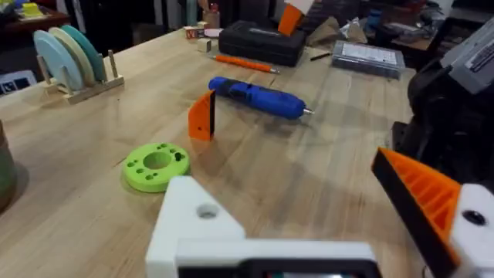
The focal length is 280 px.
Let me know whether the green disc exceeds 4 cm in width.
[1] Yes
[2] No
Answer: 1
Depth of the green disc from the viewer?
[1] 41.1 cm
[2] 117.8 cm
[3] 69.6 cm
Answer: 1
